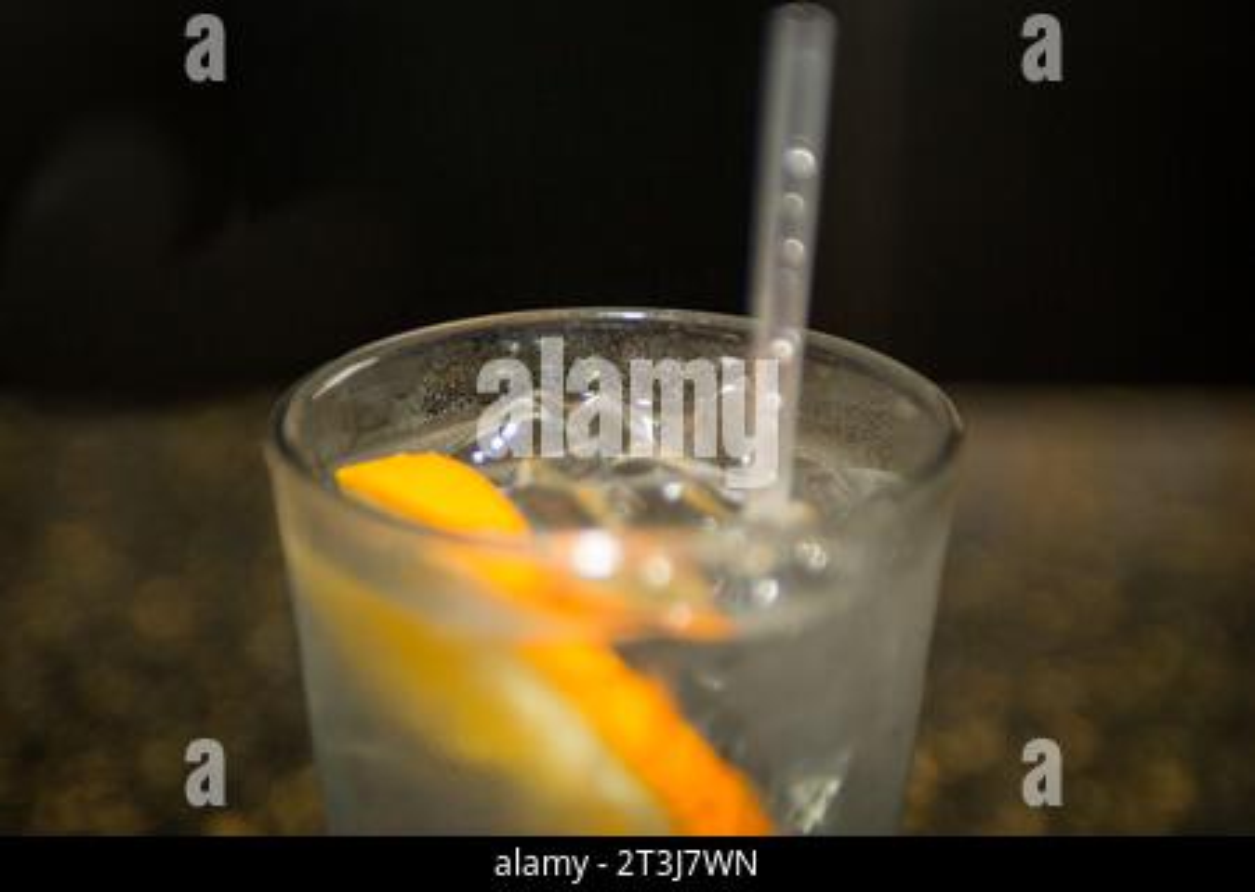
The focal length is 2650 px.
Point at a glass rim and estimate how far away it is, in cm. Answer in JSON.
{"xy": [595, 313], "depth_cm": 36.4}
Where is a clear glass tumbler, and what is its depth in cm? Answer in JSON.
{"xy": [614, 600], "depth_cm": 30.1}
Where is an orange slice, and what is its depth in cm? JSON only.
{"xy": [542, 678], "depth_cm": 30.7}
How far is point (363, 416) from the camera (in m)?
0.354
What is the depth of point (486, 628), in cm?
30.6
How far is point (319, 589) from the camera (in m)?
0.323
